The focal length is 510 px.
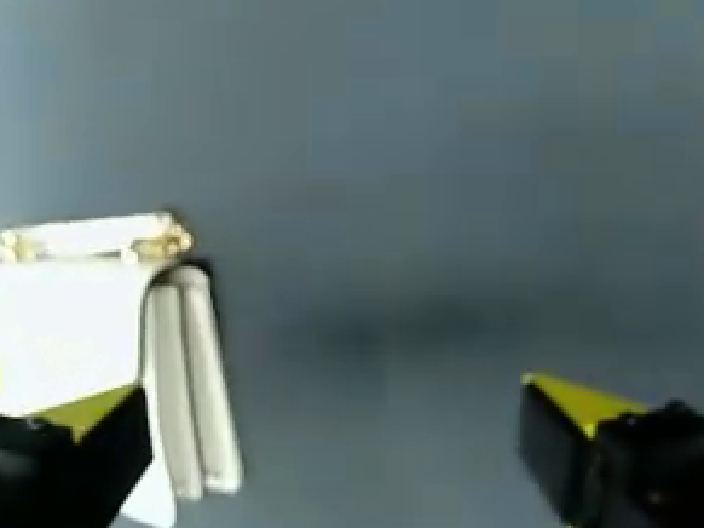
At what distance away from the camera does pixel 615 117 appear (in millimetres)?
167

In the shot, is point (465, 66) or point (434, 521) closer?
point (465, 66)

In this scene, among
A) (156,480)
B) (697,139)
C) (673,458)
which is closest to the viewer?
(673,458)

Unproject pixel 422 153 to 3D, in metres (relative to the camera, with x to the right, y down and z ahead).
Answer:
(0.029, -0.044, 0.204)

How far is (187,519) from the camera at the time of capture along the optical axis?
30.5cm

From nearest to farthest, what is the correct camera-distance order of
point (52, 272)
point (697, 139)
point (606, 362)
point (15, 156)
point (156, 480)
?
1. point (697, 139)
2. point (606, 362)
3. point (156, 480)
4. point (52, 272)
5. point (15, 156)

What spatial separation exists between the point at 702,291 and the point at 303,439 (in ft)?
0.636

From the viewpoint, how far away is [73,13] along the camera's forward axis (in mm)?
303

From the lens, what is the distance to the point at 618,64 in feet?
0.536

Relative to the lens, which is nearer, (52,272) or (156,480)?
(156,480)

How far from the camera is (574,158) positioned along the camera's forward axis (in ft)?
0.580

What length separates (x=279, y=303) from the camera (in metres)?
0.245

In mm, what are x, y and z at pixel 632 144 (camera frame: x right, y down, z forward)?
(104, -41, 166)

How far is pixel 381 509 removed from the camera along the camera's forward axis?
235 millimetres

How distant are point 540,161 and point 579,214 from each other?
2.5 centimetres

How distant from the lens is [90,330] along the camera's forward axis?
23.9cm

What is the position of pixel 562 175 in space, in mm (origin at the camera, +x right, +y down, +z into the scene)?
(79, -31, 180)

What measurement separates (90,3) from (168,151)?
14.5cm

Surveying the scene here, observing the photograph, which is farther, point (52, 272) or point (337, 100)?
point (52, 272)

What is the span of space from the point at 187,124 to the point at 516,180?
173 mm

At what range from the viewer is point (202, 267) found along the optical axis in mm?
266

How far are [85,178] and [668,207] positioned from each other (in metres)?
0.331
